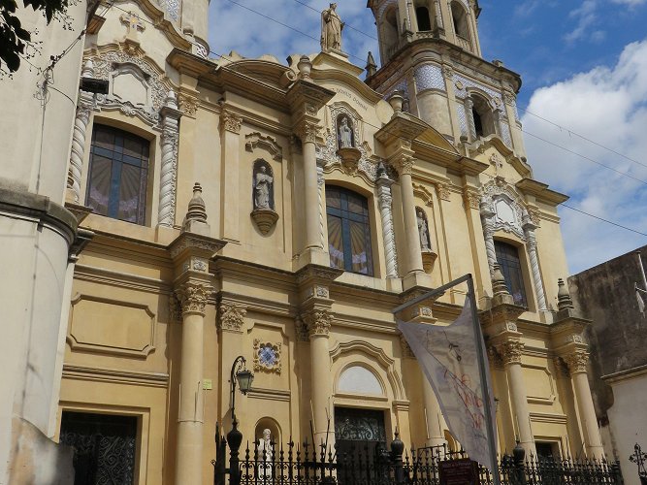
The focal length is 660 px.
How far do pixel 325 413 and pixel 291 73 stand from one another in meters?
9.27

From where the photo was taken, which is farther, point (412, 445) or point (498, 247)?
point (498, 247)

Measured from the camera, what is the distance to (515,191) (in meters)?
23.0

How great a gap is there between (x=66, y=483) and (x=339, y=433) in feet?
31.6

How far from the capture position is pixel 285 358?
49.4ft

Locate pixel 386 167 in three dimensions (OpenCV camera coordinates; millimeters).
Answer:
(1848, -2203, 19470)

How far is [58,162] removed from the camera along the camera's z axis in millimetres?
7517

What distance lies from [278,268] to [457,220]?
727cm

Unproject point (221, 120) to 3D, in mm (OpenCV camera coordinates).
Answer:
(-2541, -3037, 16576)

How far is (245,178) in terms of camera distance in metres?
16.4

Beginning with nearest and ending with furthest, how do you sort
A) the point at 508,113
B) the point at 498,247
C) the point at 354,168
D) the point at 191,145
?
the point at 191,145 < the point at 354,168 < the point at 498,247 < the point at 508,113

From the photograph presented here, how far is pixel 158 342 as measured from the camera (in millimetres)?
13505

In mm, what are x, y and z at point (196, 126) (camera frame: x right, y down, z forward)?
(-3069, -2799, 16045)

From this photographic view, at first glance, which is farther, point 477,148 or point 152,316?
point 477,148

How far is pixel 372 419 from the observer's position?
52.8ft

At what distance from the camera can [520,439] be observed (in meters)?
17.7

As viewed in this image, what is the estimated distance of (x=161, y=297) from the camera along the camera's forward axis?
13.9m

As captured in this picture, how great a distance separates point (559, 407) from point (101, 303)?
13.9 metres

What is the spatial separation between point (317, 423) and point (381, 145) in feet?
29.2

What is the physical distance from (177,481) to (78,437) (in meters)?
1.98

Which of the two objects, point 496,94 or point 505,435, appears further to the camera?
point 496,94

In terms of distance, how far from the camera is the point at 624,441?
1515cm

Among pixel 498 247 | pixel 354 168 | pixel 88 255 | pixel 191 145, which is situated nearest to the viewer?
pixel 88 255
